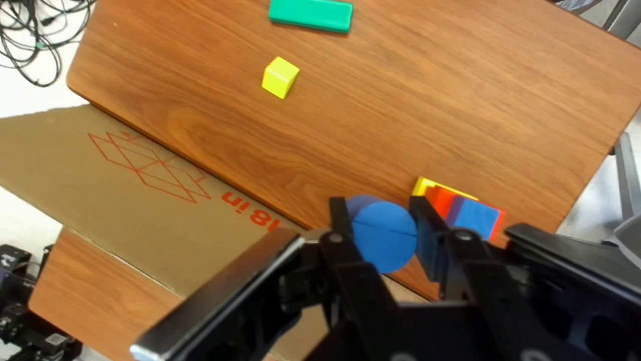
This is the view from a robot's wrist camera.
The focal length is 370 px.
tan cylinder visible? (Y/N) N
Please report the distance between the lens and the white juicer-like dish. I don't see any white juicer-like dish in this image.
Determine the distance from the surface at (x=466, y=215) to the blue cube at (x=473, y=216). 0.6 centimeters
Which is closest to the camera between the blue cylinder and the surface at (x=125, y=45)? The blue cylinder
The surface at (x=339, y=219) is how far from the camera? 14.1 centimeters
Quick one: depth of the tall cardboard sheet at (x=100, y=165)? 38.3 centimeters
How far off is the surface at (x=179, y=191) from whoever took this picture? 41.1 centimeters
